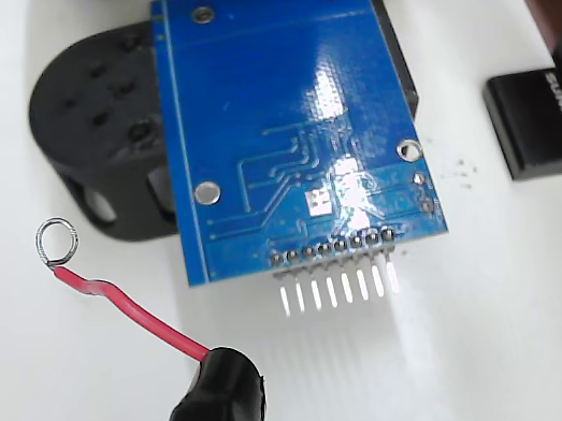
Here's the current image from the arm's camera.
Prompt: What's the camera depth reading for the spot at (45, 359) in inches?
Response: 11.8 inches

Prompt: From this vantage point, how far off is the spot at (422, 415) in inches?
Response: 11.4 inches

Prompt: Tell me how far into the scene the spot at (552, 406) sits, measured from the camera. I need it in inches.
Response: 11.3 inches

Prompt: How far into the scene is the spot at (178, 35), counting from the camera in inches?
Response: 11.0 inches

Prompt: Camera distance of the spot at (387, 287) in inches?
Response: 12.3 inches

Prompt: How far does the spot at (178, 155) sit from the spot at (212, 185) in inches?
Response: 0.7 inches

